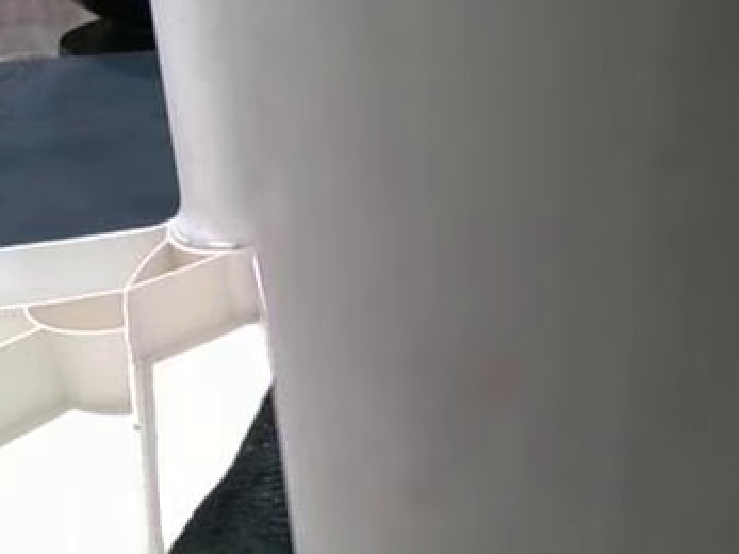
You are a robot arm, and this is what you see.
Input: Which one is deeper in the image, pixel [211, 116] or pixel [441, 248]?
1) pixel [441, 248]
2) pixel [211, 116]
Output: 2
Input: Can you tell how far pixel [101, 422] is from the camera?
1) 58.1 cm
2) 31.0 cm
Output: 2
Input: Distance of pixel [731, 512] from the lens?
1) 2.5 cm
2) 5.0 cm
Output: 2
